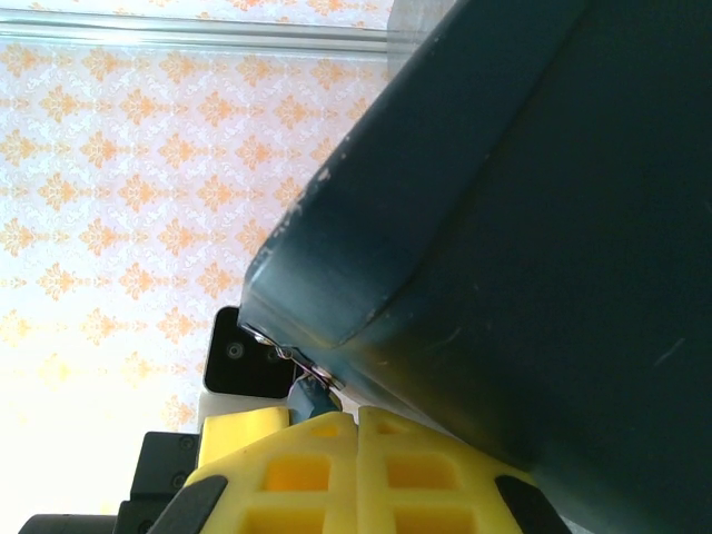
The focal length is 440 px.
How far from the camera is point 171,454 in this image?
17.0cm

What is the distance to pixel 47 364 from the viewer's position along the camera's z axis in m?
0.677

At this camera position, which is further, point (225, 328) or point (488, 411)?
point (225, 328)

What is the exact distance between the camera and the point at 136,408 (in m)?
0.690

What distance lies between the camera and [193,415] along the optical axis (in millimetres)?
699

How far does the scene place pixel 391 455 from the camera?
0.233 ft

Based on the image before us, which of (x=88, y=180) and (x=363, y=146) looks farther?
(x=88, y=180)

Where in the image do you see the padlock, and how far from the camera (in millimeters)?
(310, 397), 117 millimeters

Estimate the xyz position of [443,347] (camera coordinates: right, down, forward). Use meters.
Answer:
(0.011, 0.012, 0.060)

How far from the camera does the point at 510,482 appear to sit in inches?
2.48

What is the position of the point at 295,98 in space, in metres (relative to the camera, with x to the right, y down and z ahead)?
(-0.110, -0.279, 0.734)

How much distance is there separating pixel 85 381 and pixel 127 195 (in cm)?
30.3

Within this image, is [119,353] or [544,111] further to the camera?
[119,353]

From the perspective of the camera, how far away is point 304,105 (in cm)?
73.5

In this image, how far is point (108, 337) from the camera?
688 millimetres

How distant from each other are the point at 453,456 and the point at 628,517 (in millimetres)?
32

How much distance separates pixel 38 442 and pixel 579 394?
0.851 m

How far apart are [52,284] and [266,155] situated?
395 mm
